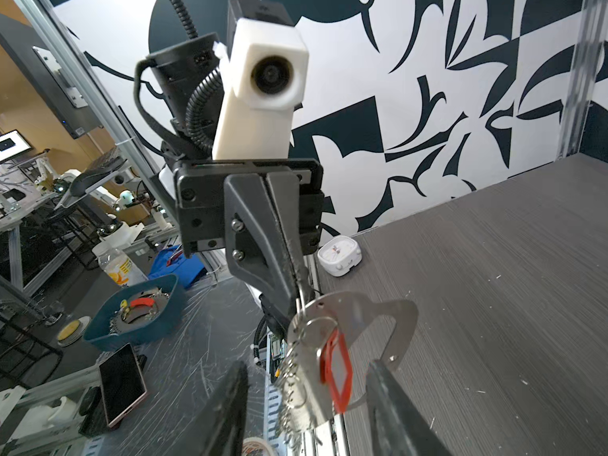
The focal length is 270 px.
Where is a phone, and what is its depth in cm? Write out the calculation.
Location: (123, 383)
Edges: (101, 389), (144, 379)
Size in pixels = √((144 - 101)² + (389 - 379)²) = 44 px
True size ≈ 9.4 cm
Depth = focal length × true size / size in pixels = 270 × 9.4 / 44 = 57.7 cm
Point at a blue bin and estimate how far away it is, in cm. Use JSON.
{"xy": [165, 322], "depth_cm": 65.2}
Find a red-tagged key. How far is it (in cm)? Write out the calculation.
Location: (335, 357)
Edges: (321, 372), (352, 370)
Size in pixels = √((352 - 321)² + (372 - 370)²) = 31 px
True size ≈ 1.4 cm
Depth = focal length × true size / size in pixels = 270 × 1.4 / 31 = 12.2 cm
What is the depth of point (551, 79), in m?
0.639
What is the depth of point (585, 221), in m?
0.520
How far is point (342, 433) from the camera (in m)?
0.394
